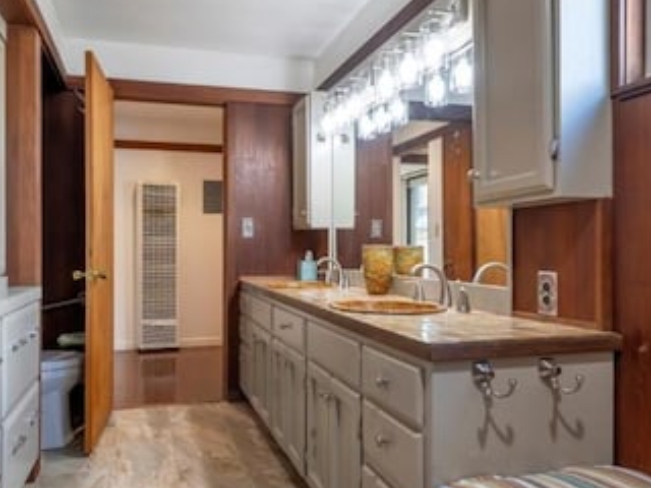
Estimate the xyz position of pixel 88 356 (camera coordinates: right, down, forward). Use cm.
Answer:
(-119, 57, 264)

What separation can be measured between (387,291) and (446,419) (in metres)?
1.36

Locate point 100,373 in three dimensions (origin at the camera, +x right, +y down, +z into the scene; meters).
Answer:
(-1.18, 0.68, 2.77)

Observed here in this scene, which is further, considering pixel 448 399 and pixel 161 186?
pixel 161 186

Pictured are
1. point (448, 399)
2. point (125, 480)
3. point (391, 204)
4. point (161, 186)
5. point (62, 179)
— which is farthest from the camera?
point (161, 186)

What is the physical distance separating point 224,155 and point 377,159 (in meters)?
1.23

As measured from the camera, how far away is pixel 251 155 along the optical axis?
12.2ft

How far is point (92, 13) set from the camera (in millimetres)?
3023

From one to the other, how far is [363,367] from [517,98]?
0.91 metres

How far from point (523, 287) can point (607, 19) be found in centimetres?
82

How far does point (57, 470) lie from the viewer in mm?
2489

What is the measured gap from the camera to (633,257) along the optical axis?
1492 millimetres

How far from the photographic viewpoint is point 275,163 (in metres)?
3.77

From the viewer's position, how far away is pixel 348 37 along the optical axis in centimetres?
320

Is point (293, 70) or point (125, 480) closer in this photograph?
point (125, 480)

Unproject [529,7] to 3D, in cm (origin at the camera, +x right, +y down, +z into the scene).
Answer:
(57, -67, 158)

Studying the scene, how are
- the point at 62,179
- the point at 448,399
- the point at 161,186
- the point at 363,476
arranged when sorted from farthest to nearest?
the point at 161,186 → the point at 62,179 → the point at 363,476 → the point at 448,399

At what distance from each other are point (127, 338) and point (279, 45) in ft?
11.2

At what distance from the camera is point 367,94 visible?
9.67ft

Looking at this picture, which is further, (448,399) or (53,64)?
(53,64)

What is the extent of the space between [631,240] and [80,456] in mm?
2610

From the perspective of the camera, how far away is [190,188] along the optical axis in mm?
5601

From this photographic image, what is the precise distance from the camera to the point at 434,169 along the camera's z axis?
245 cm
